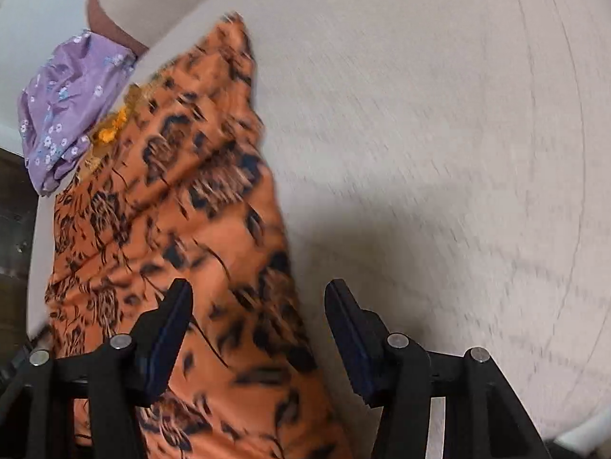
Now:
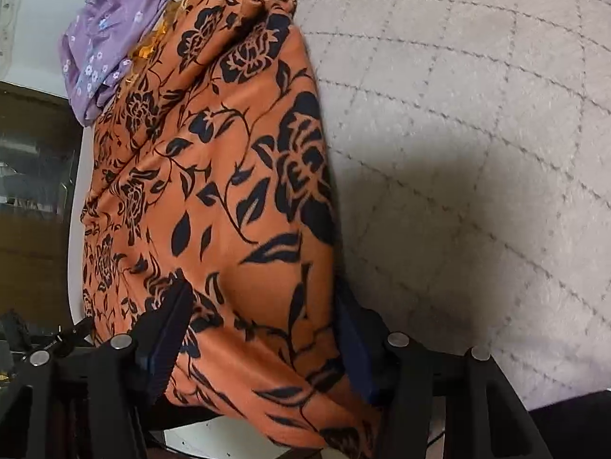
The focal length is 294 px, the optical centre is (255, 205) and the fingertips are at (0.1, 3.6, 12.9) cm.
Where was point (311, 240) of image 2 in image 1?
[293, 372]
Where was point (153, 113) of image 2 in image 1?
[120, 219]
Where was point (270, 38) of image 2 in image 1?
[240, 178]
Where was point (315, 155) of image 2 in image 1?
[290, 311]
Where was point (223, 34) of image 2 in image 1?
[192, 159]
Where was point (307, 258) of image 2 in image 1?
[291, 385]
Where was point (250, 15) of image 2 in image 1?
[217, 140]
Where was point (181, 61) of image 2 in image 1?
[146, 169]
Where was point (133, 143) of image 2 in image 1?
[99, 241]
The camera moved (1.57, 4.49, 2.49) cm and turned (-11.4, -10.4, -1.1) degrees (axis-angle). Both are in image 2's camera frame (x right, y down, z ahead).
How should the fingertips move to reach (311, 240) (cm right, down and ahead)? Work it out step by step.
In image 1: (293, 372)
Lens distortion: too large to triangulate
Depth ~ 11.8 cm
Right of the camera = (x - centre x) * depth / focal length = (311 - 255) * 11.8 / 294 = 2.2 cm
Down from the camera = (y - centre y) * depth / focal length = (240 - 205) * 11.8 / 294 = 1.4 cm
Offset = (right, down, depth) - fingertips = (2.2, 1.4, 11.8) - (0.1, 3.6, 12.9) = (2.1, -2.2, -1.1) cm
Would the fingertips close on that exact spot? no
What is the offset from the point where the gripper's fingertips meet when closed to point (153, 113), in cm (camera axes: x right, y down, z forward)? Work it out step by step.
In image 1: (120, 219)
Lens distortion: too large to triangulate
Depth ~ 28.7 cm
Right of the camera ~ -10.8 cm
Down from the camera ~ -9.7 cm
Offset = (right, down, depth) - fingertips = (-10.8, -9.7, 28.7) - (0.1, 3.6, 12.9) = (-10.9, -13.3, 15.8) cm
Would the fingertips close on that exact spot? no
